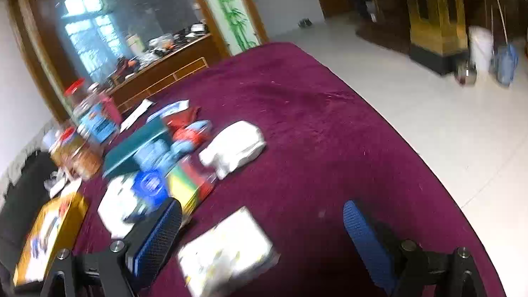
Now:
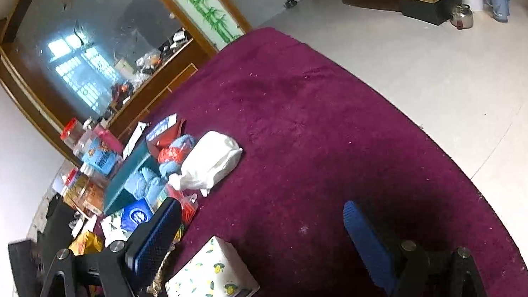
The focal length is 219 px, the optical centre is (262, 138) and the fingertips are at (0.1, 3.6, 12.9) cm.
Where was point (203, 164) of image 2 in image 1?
[232, 147]
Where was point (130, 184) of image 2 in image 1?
[141, 154]
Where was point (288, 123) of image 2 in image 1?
[310, 130]
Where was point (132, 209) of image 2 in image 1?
[145, 177]
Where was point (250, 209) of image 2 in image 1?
[270, 195]
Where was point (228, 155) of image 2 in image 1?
[255, 144]
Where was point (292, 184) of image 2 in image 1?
[313, 180]
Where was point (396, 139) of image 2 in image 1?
[402, 158]
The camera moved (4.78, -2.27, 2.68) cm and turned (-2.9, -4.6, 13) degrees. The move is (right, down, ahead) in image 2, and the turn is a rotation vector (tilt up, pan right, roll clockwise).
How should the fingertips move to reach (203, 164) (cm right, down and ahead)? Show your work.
Match in image 1: (232, 147)
Lens distortion: small
With the camera's turn undone = (232, 147) rotated by (2.9, 4.6, -13) degrees = (251, 140)
Shift in x = 251 - 203 = 48 px
Pixels from centre = 251 - 262 = -11 px
Depth = (focal length × move right - pixels from centre × move ahead) / shift = (219 × 4.78 - (-11) × 2.68) / 48 = (1046.82 - (-29.48)) / 48 = 1076.3 / 48 = 22.4 cm
Right of the camera ≈ -6.3 cm
Down from the camera ≈ 2.7 cm
Offset = (right, down, depth) - fingertips = (-6.3, 2.7, 22.4) - (0.1, 3.6, 12.9) = (-6.4, -0.9, 9.5) cm
Between the fingers? no
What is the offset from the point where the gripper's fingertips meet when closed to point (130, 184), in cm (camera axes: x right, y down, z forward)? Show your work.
Match in image 1: (141, 154)
Lens distortion: too large to triangulate
Estimated depth ≈ 27.9 cm
Right of the camera ≈ -19.9 cm
Down from the camera ≈ 6.9 cm
Offset = (right, down, depth) - fingertips = (-19.9, 6.9, 27.9) - (0.1, 3.6, 12.9) = (-20.0, 3.3, 15.0) cm
Between the fingers? no
